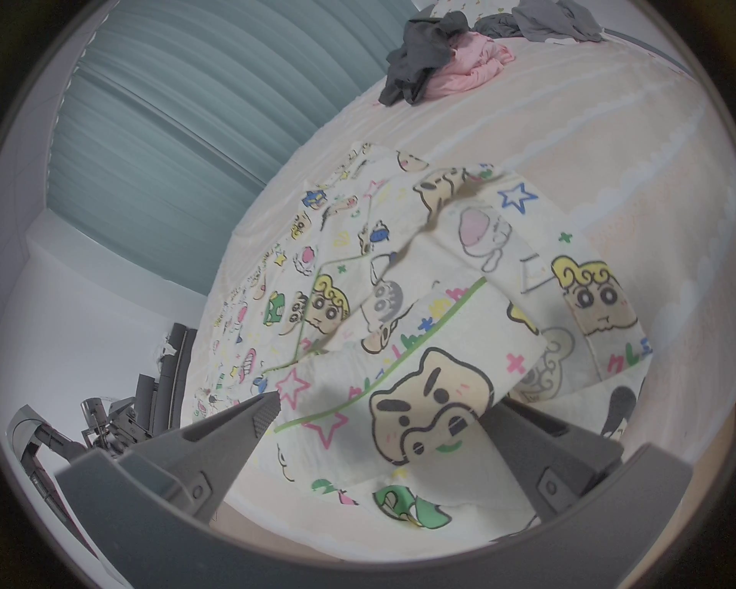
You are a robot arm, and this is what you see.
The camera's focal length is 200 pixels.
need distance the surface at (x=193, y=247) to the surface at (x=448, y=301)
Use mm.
Straight line: 2311mm.
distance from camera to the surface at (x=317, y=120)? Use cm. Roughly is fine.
It's roughly 106cm from the lens.
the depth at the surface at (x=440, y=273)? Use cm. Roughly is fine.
Around 12cm.
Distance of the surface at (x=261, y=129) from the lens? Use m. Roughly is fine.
I'd say 1.00m.
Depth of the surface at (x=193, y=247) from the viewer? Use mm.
It's 1523mm away.
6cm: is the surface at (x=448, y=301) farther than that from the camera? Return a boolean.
True
